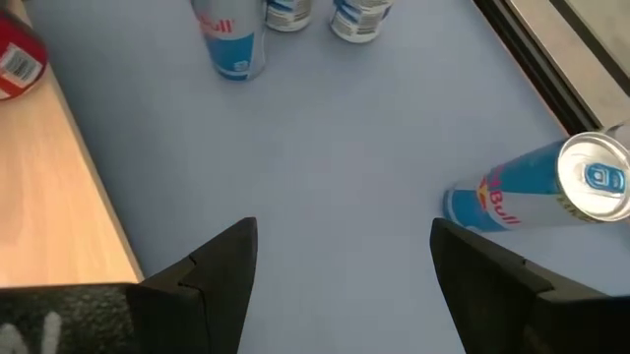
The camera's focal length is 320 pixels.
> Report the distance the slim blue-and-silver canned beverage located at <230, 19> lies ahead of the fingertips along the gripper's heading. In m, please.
0.16 m.
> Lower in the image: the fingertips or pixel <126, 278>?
Pixel <126, 278>.
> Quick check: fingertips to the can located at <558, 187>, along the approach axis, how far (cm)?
7 cm.
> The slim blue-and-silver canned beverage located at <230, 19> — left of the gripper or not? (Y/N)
Y.
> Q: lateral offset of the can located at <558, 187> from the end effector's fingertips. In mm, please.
Right 124 mm.
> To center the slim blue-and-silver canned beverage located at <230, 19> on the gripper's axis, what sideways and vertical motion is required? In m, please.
Left 0.07 m, up 0.08 m.
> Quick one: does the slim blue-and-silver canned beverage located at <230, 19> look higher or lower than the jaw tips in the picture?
Higher.
